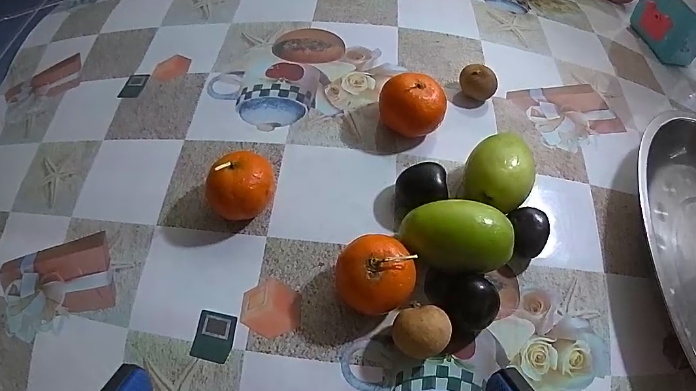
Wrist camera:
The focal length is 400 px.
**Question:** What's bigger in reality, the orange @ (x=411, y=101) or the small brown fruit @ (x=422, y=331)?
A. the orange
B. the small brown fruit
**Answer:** A

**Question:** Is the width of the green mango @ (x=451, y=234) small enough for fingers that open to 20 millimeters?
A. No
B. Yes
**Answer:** A

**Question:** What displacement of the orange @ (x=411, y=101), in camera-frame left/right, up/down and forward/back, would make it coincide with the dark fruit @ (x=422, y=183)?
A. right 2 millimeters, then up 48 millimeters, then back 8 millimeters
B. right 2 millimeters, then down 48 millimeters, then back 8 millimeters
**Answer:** B

